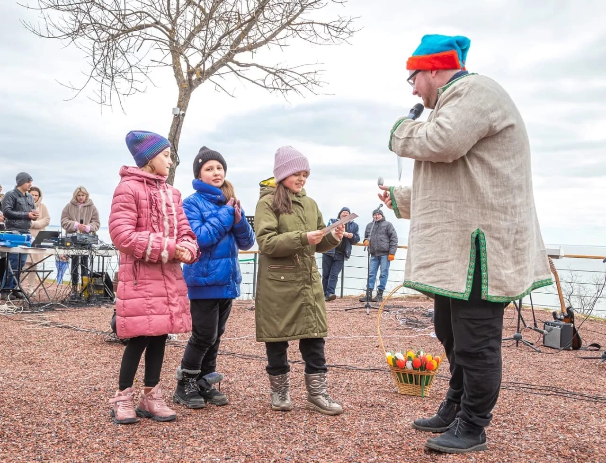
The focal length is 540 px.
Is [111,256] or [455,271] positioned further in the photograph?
[111,256]

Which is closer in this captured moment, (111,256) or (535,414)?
(535,414)

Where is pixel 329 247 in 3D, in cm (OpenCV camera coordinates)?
(16, 9, 323)

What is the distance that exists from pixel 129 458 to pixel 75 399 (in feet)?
3.75

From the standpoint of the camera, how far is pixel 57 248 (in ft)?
25.7

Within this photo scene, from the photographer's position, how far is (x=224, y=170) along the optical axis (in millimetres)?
3459

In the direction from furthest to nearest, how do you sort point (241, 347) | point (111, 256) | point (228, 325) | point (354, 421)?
point (111, 256) > point (228, 325) > point (241, 347) > point (354, 421)

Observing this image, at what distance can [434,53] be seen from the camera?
238 centimetres

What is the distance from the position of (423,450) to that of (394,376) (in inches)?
46.9

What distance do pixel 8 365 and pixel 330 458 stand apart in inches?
124

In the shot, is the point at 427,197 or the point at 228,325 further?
the point at 228,325

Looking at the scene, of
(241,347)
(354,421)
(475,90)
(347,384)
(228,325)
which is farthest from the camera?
(228,325)

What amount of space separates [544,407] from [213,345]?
2.11 meters

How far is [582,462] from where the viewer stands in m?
2.39

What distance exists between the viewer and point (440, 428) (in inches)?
108

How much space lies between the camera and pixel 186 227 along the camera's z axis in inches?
120

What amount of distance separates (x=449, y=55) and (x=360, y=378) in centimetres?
259

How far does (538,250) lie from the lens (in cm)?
244

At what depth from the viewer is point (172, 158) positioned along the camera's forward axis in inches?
251

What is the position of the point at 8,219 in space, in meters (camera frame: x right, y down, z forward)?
(-4.61, -0.19, 8.42)

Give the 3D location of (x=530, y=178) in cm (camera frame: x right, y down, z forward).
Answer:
(100, -23, 236)

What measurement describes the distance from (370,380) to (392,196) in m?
1.86

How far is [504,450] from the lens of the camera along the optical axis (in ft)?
8.13
